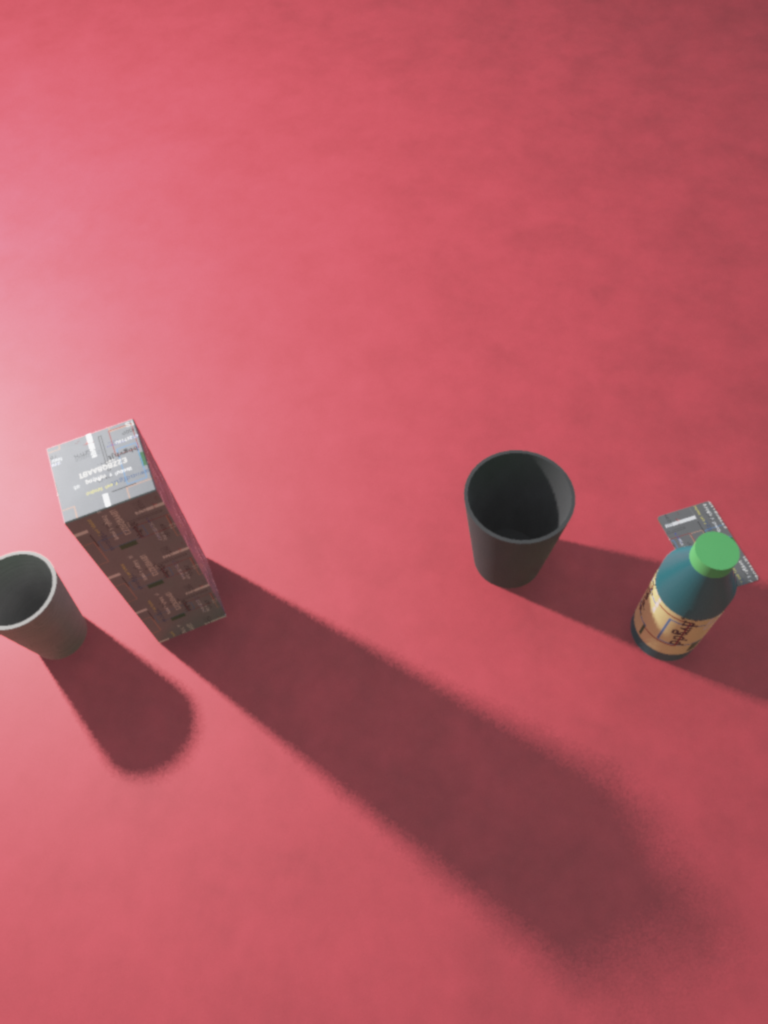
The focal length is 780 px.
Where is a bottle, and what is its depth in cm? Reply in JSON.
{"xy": [686, 597], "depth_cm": 56.2}
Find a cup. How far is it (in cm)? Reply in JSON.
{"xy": [27, 596], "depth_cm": 66.5}
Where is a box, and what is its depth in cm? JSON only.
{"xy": [135, 529], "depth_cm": 53.6}
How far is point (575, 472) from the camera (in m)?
0.75
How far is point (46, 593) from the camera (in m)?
0.67
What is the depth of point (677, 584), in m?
0.56
